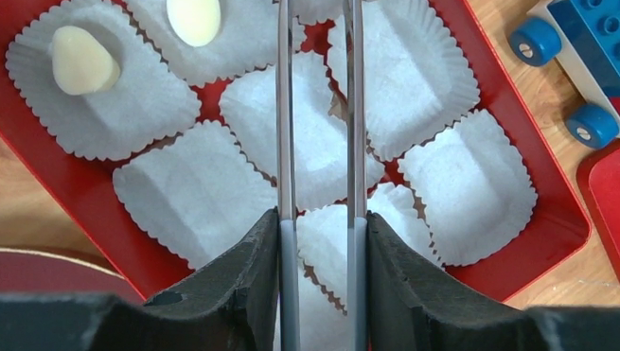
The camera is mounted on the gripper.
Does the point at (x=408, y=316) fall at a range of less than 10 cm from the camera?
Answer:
Yes.
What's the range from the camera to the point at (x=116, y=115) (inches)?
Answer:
8.6
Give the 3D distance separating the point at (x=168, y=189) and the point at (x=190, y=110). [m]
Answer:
0.048
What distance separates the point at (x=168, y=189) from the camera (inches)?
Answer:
9.3
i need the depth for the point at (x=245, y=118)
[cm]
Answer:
22.5
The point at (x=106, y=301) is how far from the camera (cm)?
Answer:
3.6
